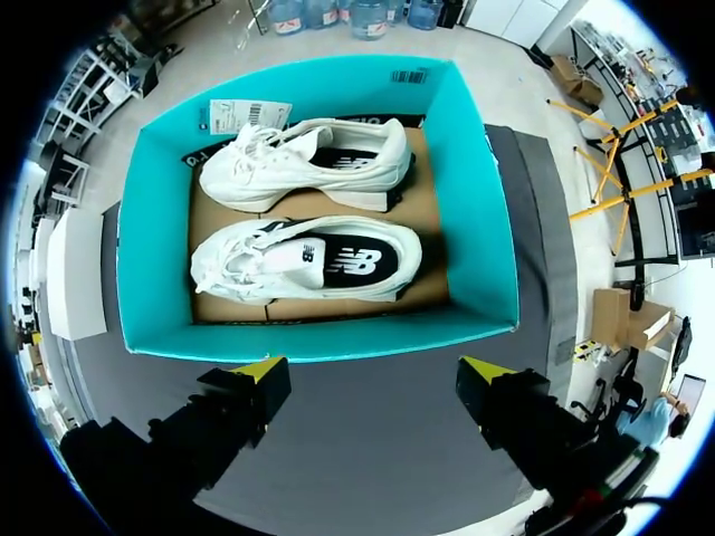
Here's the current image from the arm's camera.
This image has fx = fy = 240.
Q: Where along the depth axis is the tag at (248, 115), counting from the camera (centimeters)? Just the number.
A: 22
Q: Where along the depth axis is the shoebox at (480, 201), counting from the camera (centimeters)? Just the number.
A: 20
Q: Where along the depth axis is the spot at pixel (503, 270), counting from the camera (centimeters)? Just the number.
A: 18
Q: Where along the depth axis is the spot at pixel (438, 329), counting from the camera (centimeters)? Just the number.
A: 19
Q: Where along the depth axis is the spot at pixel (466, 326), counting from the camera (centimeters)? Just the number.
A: 19
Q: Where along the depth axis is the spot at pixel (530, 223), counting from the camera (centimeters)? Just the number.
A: 33
